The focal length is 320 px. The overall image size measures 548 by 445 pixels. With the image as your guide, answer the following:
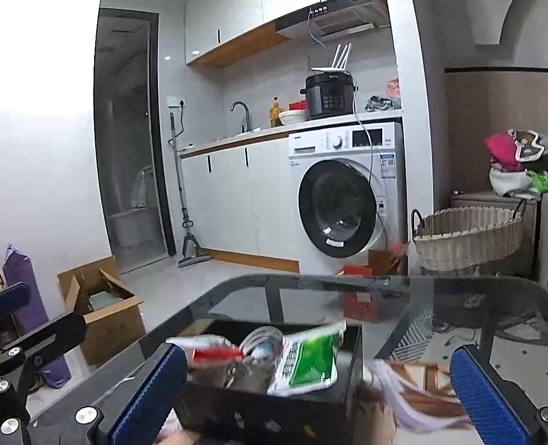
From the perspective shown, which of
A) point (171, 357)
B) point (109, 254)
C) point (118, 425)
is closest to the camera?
point (118, 425)

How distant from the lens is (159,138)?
2.382 m

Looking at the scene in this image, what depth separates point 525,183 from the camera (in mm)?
1093

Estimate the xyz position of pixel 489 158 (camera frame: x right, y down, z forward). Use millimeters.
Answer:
(1156, -387, 1451)

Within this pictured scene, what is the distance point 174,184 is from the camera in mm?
2480

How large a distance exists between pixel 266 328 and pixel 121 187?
2320 mm

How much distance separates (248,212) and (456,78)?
1539 mm

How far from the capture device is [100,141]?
2136 mm

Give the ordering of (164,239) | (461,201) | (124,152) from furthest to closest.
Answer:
(164,239), (124,152), (461,201)

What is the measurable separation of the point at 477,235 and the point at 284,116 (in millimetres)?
1258

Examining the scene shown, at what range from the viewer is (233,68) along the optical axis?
2.615 m

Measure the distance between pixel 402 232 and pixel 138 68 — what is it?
7.605 feet

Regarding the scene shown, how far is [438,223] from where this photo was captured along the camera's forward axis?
1.240 m

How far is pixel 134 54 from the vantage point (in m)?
2.191

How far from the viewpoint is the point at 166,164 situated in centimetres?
242.9

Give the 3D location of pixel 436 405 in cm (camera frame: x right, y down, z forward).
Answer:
(15.4, 17.7, 24.6)

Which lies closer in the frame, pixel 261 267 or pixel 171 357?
pixel 171 357

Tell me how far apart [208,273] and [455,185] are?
5.511ft

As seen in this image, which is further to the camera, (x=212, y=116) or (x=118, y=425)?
(x=212, y=116)

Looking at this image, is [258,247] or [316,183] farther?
[258,247]

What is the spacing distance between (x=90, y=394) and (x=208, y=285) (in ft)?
5.290

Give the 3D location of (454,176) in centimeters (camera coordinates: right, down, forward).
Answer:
(100.0, -28.4, 159.4)

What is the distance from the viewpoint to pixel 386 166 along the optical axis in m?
1.339
